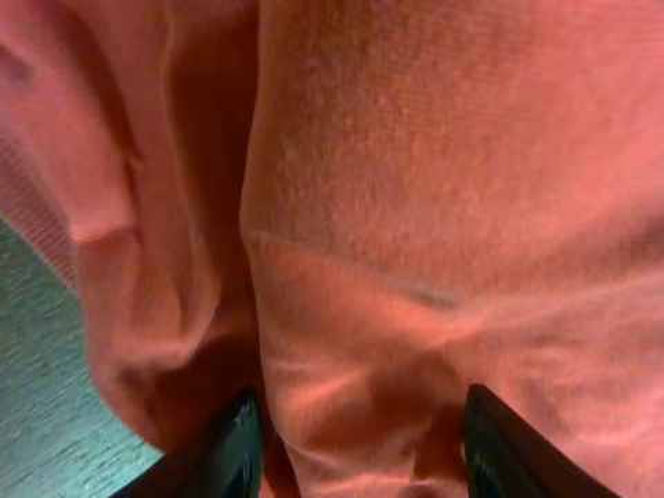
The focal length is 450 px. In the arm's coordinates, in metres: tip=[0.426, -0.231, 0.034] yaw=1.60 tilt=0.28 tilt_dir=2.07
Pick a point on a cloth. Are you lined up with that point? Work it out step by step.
Cloth: at (372, 205)
Spot straight below the gripper: (362, 408)
Offset right in the picture ≈ -0.004 m
Offset up in the picture ≈ 0.048 m
Picture right, in the arm's axes = (cos(yaw), sin(yaw)) = (cos(1.60), sin(1.60)) = (-0.029, 1.000)
Picture up, in the arm's axes = (-sin(yaw), cos(yaw)) = (-1.000, -0.029)
Move = offset right × picture right + offset up × picture up = -0.004 × (-0.029, 1.000) + 0.048 × (-1.000, -0.029) = (-0.048, -0.005) m
Target = tip + move = (0.426, -0.231) + (-0.048, -0.005) = (0.378, -0.236) m
Distance to move = √((-0.048)² + (-0.005)²) = 0.048 m
Lined up (within 0.02 m)? 0.048 ≥ 0.02, so no
